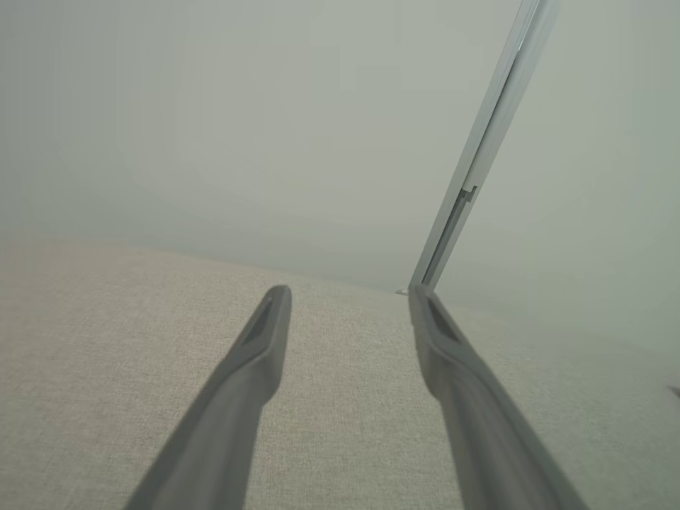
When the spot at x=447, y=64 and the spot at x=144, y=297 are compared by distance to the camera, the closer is the spot at x=144, y=297.
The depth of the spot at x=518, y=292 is 82 centimetres.
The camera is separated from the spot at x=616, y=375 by 42 centimetres.
